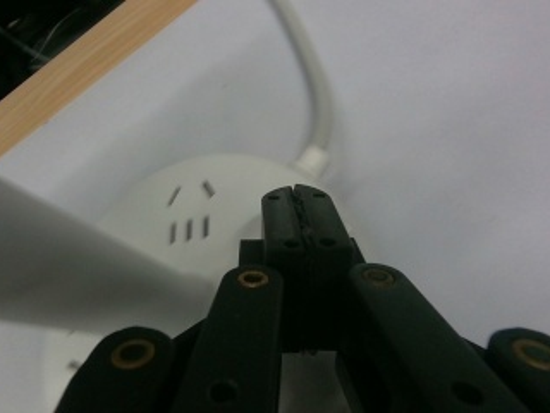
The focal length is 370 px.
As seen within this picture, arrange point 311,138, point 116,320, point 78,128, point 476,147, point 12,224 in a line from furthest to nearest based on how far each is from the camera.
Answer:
point 78,128, point 311,138, point 476,147, point 116,320, point 12,224

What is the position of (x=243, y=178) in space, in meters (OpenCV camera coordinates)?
(-0.011, -0.010, 0.130)

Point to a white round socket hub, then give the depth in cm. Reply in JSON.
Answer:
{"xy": [195, 207], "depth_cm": 13.0}

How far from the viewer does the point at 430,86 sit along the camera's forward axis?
0.518 ft

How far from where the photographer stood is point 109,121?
215mm

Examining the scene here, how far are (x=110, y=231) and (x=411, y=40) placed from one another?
0.504ft

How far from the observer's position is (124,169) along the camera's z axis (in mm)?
195

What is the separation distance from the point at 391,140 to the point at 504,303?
0.07 metres

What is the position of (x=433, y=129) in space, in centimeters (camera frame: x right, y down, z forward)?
(6.3, -3.0, 15.0)

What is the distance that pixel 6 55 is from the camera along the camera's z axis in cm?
139.0

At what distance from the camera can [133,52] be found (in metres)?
0.23

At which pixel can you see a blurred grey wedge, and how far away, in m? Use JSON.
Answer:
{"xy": [6, 258], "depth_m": 0.056}

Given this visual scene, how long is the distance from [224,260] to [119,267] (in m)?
0.03

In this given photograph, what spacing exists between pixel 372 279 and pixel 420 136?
9.5cm

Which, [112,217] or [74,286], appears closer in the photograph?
[74,286]

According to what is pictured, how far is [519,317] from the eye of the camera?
0.12 meters

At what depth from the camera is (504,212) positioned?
13.0cm

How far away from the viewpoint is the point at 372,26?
181mm

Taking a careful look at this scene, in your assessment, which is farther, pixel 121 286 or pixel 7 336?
pixel 7 336
